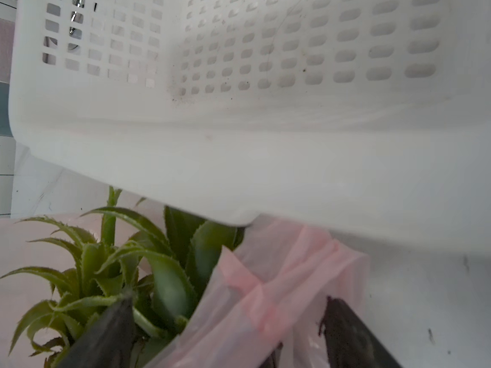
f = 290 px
Give the lateral move that would center the gripper on the white perforated basket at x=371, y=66. Measure in cm.
Answer:
The horizontal offset in the image from the tool tip to the white perforated basket is 6.5 cm right.
How far forward until the jaws are level with the white perforated basket? Measure in cm.
Answer:
The forward offset of the white perforated basket from the gripper's fingertips along the gripper's axis is 7.1 cm.
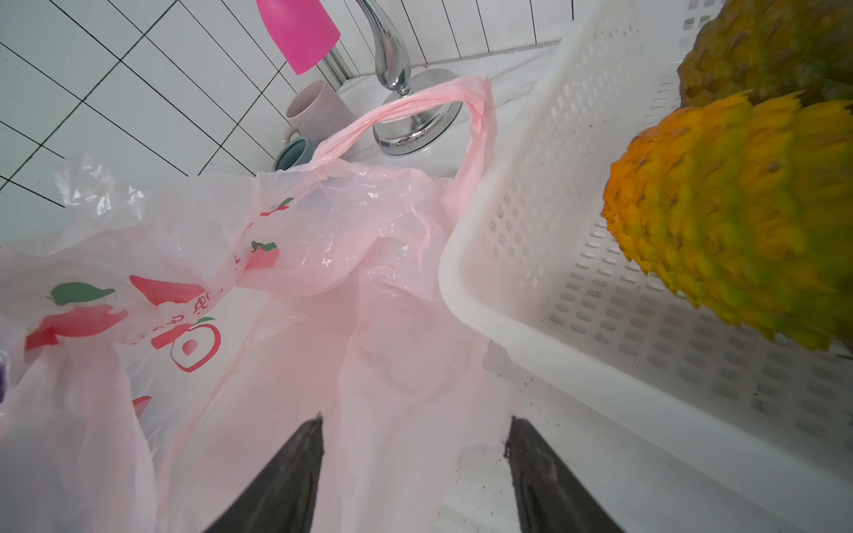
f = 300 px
Give the lateral move that would center the gripper on the white perforated basket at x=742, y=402. Measure in cm.
Answer:
The horizontal offset in the image from the tool tip to the white perforated basket is 18.0 cm right.
How far forward until the jaws are level with the pineapple at x=730, y=189? Measure in cm.
Answer:
The forward offset of the pineapple at x=730, y=189 from the gripper's fingertips along the gripper's axis is 6.5 cm.
